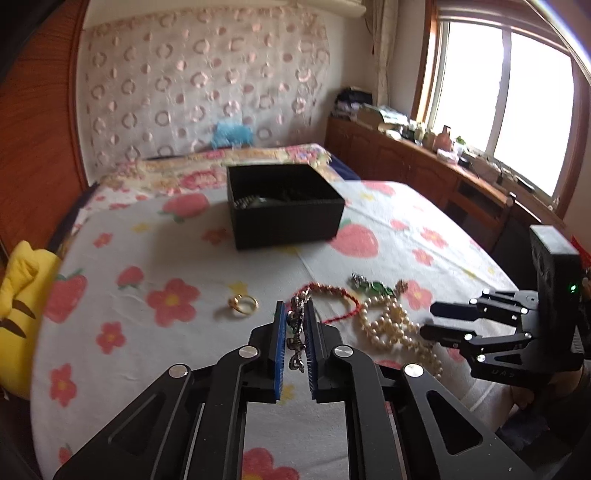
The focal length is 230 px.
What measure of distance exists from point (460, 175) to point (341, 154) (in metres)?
1.246

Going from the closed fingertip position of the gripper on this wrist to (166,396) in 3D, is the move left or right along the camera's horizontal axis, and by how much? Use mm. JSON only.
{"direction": "left", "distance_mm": 39}

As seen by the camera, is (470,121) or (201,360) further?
(470,121)

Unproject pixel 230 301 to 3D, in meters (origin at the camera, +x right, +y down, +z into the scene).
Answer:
(-0.057, 0.045, 0.191)

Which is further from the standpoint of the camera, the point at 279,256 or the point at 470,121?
the point at 470,121

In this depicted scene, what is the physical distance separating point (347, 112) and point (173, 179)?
1.728 metres

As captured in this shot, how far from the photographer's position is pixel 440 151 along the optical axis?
1140 mm

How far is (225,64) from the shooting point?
4.510 ft

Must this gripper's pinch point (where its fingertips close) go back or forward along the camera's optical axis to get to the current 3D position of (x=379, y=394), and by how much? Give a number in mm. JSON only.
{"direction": "back", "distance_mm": 76}

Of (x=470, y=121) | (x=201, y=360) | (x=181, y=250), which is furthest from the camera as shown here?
(x=470, y=121)

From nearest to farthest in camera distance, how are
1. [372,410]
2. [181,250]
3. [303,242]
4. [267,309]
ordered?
[372,410] → [267,309] → [181,250] → [303,242]

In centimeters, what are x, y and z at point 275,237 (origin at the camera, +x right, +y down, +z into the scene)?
(-2.3, -1.5, 25.6)

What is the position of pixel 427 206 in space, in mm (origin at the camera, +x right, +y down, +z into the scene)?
(284, -95, 421)

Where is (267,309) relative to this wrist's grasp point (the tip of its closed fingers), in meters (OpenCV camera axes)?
(-0.024, 0.018, 0.068)

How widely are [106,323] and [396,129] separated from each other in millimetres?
2025

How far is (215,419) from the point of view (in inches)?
1.77

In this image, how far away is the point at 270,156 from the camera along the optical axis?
4.300ft

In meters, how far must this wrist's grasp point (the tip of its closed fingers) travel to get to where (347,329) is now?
0.084

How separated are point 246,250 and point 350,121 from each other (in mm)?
2045

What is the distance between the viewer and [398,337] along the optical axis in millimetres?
180

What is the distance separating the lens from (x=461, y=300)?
0.749ft

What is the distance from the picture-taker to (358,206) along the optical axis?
37.0 centimetres

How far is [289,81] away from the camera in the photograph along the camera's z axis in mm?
1658

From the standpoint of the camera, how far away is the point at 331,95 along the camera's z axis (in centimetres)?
188.5

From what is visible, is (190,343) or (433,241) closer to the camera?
(190,343)

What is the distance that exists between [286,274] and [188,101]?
2009 mm

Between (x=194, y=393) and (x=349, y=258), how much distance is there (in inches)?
9.12
